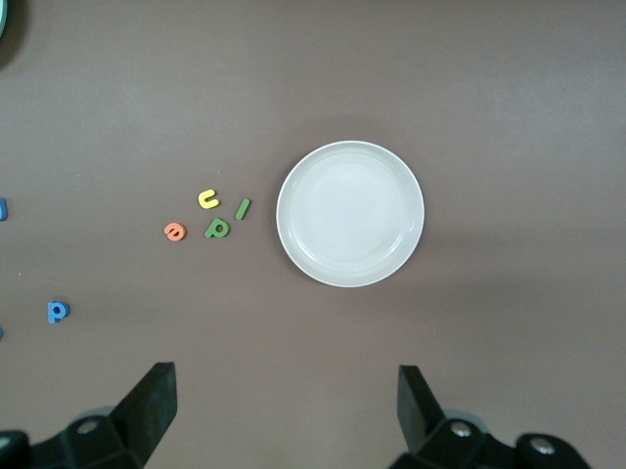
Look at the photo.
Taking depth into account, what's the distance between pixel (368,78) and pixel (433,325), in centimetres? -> 36.5 centimetres
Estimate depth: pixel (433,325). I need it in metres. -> 0.565 metres
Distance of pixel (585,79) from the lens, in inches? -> 19.6 inches
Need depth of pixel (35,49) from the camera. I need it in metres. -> 0.487 metres
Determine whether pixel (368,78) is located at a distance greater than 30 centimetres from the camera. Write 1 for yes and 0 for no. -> 1
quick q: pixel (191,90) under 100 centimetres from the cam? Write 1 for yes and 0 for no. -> 1
